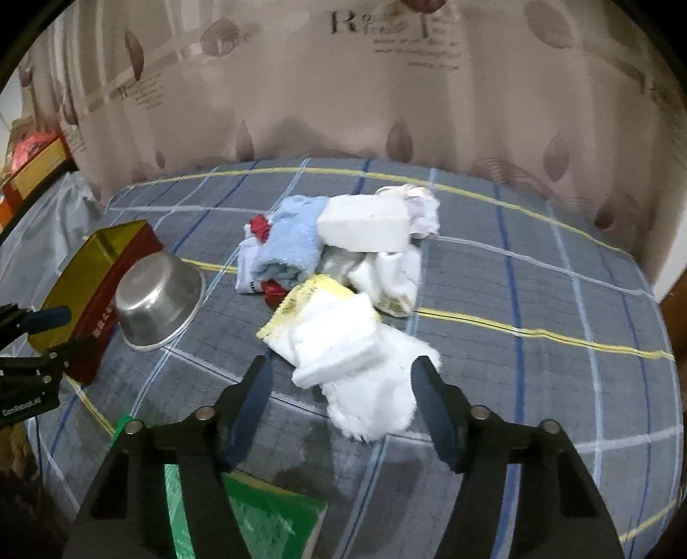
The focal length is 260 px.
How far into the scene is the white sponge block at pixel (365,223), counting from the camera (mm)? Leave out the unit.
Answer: 189
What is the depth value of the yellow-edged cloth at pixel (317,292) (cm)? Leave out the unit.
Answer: 20.3
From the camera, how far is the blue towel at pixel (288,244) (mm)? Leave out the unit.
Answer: 203
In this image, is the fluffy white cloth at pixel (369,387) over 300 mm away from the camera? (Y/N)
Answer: N
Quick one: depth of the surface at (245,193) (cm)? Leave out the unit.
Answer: 37.8
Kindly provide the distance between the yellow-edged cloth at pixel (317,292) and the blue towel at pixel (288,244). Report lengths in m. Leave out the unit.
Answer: 0.044
